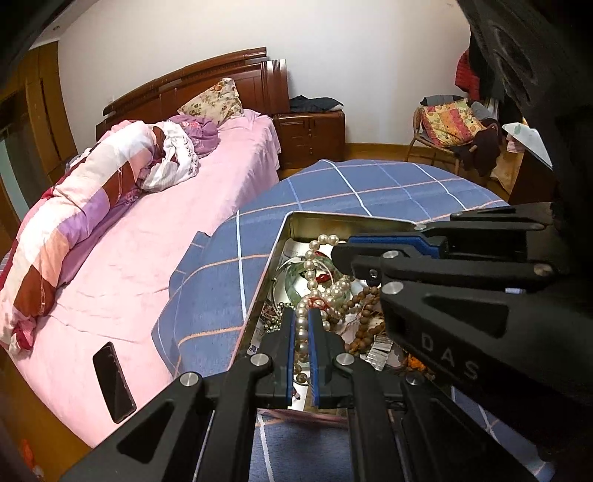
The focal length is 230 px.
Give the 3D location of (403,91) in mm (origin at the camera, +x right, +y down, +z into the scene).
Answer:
(969, -1520, 1540)

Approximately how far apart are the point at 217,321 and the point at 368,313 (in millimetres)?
138

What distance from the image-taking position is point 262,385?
70 mm

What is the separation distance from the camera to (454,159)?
105.3 centimetres

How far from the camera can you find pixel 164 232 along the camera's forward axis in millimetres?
563

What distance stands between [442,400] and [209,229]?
58.9 centimetres

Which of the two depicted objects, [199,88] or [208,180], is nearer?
[208,180]

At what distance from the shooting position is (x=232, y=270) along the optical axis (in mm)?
246

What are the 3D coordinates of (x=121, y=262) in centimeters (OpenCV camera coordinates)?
(-48.8, 1.8, 49.0)

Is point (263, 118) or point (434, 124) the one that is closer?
point (434, 124)

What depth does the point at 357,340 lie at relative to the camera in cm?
17.4

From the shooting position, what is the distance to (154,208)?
672mm

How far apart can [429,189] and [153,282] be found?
59.1 cm

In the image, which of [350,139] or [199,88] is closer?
[199,88]

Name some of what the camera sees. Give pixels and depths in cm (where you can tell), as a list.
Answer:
- pink bed [166, 237]: 54.6 cm
- nightstand [309, 136]: 155.3 cm
- open metal tin [275, 252]: 21.2 cm
- pearl necklace [310, 274]

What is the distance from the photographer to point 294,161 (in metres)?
1.69

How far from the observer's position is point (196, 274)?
250 millimetres

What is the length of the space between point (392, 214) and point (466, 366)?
0.980 feet
